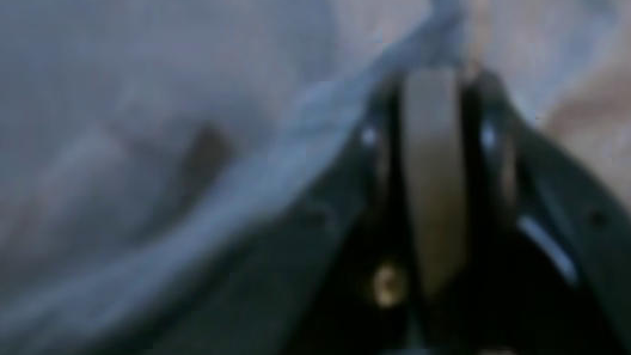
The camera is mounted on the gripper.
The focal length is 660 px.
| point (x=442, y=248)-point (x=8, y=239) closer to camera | point (x=442, y=248) |
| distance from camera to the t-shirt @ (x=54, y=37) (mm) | 227 |
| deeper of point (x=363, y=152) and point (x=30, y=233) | point (x=30, y=233) |
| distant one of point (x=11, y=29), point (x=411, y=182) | point (x=11, y=29) |
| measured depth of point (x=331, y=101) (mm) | 202 |
